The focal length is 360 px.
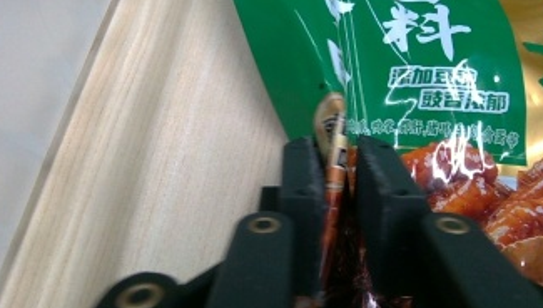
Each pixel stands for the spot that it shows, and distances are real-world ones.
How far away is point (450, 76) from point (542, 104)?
0.026 meters

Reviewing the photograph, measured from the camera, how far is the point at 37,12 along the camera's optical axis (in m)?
0.147

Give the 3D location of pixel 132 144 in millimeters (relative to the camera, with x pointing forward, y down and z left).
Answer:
(123, -3, 45)

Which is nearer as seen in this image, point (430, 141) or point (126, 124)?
point (430, 141)

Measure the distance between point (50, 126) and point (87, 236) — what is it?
0.131 feet

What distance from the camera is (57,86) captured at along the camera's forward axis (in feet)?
0.431

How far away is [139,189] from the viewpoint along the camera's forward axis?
0.385 ft

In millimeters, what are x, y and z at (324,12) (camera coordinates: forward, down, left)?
(106, -42, -16)

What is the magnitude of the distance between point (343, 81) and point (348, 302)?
56 mm

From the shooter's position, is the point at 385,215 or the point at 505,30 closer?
the point at 385,215

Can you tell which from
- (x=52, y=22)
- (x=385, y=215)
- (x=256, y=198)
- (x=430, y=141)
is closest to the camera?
(x=385, y=215)

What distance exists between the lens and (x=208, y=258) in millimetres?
108

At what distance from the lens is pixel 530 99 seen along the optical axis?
9.3 cm

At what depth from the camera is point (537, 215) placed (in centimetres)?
8.0

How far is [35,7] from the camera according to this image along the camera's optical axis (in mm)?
148

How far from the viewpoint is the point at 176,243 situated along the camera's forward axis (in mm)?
110

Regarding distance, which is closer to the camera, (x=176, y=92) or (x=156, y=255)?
(x=156, y=255)

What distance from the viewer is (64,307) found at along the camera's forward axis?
0.105 meters

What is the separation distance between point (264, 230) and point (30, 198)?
87 millimetres

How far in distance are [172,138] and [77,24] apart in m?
0.063

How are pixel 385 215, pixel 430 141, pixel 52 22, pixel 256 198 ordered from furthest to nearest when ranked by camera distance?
pixel 52 22 → pixel 256 198 → pixel 430 141 → pixel 385 215

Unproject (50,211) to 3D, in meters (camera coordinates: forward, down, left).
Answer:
(0.116, 0.017, 0.066)

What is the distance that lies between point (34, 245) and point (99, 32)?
0.257 feet
